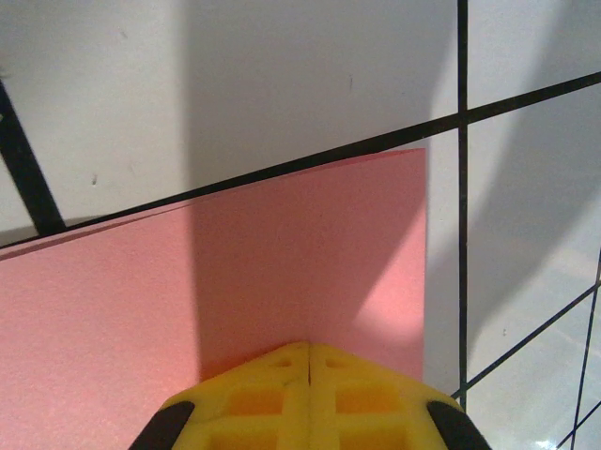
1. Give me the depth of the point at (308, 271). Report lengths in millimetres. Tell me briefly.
Roughly 85mm from the viewpoint.
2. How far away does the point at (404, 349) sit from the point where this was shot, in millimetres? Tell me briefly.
111mm from the camera.
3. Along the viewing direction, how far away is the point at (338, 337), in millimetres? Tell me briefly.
Somewhere near 96mm.
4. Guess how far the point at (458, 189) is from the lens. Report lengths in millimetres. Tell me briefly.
Maybe 109mm.
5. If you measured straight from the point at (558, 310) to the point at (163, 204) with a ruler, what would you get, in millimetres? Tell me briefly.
Around 177mm.
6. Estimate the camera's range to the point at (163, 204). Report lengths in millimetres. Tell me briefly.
The camera is 67mm from the point at (163, 204).
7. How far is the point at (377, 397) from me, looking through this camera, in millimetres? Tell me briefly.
The point at (377, 397) sits about 72mm away.
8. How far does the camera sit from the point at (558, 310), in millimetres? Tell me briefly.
165mm or so.
